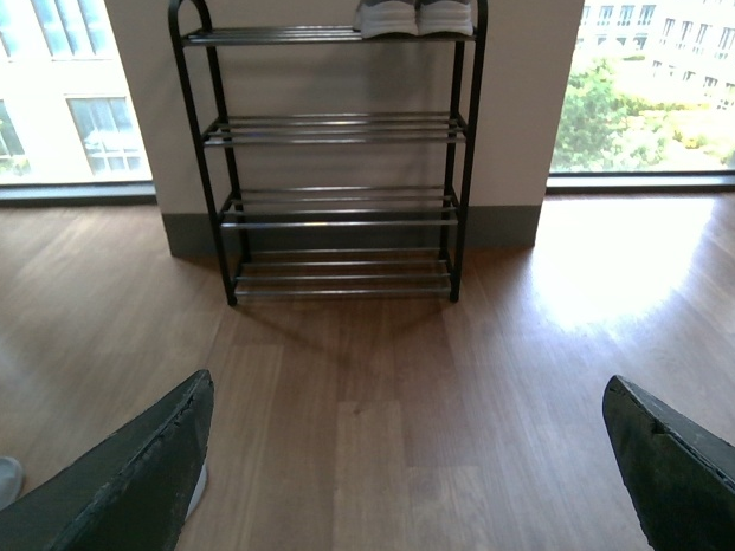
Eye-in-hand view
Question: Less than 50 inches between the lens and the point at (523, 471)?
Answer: Yes

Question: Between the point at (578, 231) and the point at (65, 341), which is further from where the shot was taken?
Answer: The point at (578, 231)

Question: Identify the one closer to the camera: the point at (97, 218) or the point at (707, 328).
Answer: The point at (707, 328)

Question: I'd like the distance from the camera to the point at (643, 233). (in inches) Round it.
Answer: ~48 inches

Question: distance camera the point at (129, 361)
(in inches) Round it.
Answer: ~33 inches

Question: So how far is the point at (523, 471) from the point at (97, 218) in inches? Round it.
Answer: ~49 inches

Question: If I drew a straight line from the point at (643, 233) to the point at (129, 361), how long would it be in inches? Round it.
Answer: ~48 inches

